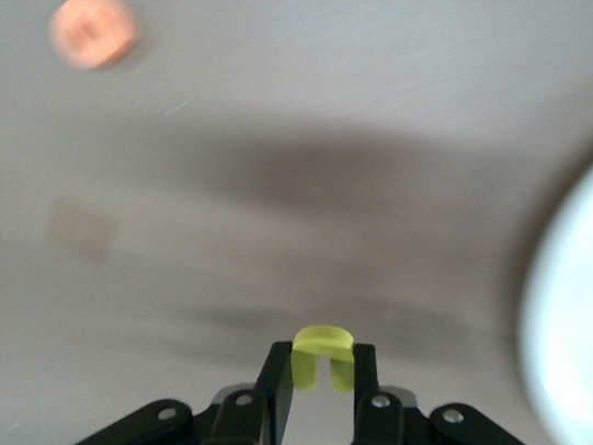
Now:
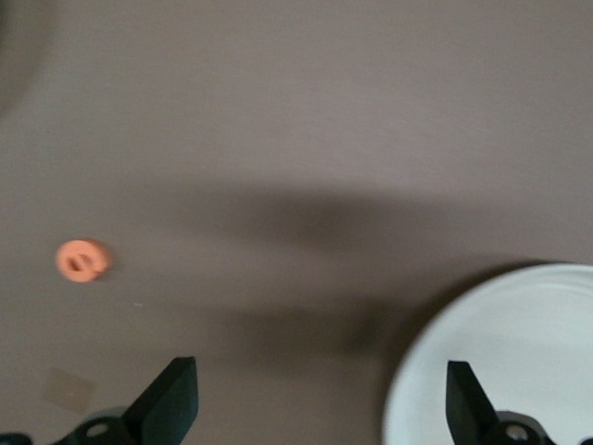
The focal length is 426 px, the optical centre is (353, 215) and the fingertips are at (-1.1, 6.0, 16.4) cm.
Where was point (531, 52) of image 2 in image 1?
out of view
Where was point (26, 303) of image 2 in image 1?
[14, 98]
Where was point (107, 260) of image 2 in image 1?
[129, 27]
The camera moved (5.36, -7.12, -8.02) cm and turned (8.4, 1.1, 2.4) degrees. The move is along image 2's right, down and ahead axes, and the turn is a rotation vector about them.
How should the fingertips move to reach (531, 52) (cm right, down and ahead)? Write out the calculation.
Same point in image 1: out of view, so can't triangulate
Estimated depth ~ 24.4 cm
Right of the camera ~ 10.3 cm
Down from the camera ~ -9.5 cm
From the fingertips = (right, down, depth) - fingertips = (10.3, -9.5, 24.4) - (-1.1, 6.0, 16.4) = (11.4, -15.5, 8.0) cm
Would closing now pinch that exact spot? no
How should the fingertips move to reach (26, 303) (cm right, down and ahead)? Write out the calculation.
Same point in image 1: (14, 98)
Lens distortion: small
With the camera's turn undone = (14, 98) rotated by (-8.4, -1.1, -2.4) degrees = (6, 176)
Disparity in y = 176 - 303 = -127 px
Pixels from centre = 176 - 215 = -39 px
Depth = (focal length * move down - pixels from centre * move ahead) / disparity = (426 * (-7.12) - (-39) * (-8.02)) / (-127) = (-3033.12 - 312.78) / (-127) = -3345.9 / (-127) = 26.3 cm
Right of the camera ~ -20.5 cm
Down from the camera ~ 5.5 cm
From the fingertips = (right, down, depth) - fingertips = (-20.5, 5.5, 26.3) - (-1.1, 6.0, 16.4) = (-19.4, -0.5, 9.9) cm
Would closing now pinch that exact spot? no
